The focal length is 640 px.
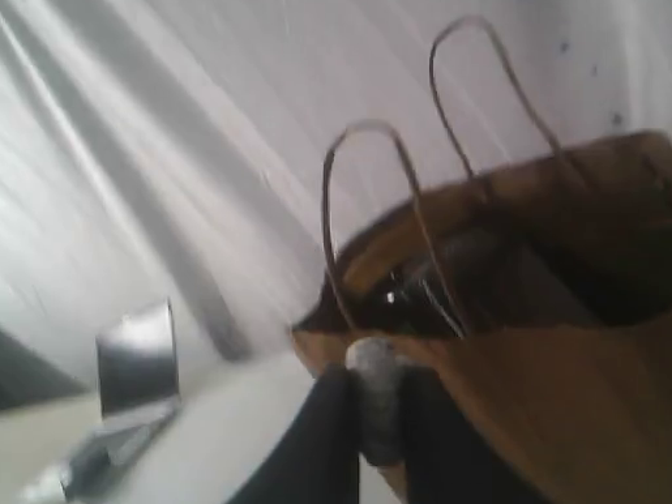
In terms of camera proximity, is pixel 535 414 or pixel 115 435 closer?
pixel 535 414

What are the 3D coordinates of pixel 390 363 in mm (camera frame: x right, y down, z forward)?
(10, 20, 113)

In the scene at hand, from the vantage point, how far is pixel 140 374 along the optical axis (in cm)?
116.5

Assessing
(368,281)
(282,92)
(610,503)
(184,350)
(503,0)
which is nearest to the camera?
(610,503)

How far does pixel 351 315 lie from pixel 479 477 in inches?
11.09

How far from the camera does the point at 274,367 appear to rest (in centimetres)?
107.4

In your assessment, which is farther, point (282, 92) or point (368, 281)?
point (282, 92)

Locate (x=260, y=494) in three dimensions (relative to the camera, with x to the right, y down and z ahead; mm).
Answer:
(-9, 28, 76)

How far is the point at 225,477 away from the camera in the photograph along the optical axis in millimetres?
822

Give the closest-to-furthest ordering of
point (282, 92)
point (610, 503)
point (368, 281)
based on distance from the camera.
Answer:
point (610, 503) < point (368, 281) < point (282, 92)

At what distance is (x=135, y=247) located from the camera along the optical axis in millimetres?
1211

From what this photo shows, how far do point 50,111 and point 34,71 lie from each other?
0.221 feet

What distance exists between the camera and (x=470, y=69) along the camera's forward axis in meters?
0.725

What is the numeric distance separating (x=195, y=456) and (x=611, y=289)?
71.1cm

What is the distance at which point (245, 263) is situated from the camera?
3.667ft

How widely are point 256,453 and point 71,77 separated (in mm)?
665

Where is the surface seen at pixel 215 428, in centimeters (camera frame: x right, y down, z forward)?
(-17.8, 26.4, 97.4)

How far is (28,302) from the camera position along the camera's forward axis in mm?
1518

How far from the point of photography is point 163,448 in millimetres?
1010

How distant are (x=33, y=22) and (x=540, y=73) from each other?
2.565ft

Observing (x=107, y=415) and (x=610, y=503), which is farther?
(x=107, y=415)

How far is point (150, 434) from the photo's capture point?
1.075 m

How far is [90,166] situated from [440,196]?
2.953 ft
